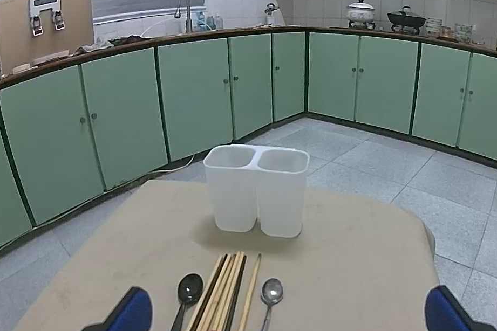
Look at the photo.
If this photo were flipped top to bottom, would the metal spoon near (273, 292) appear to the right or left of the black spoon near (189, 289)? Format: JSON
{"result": "right"}
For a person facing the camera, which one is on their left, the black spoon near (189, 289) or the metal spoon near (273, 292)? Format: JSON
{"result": "the metal spoon"}
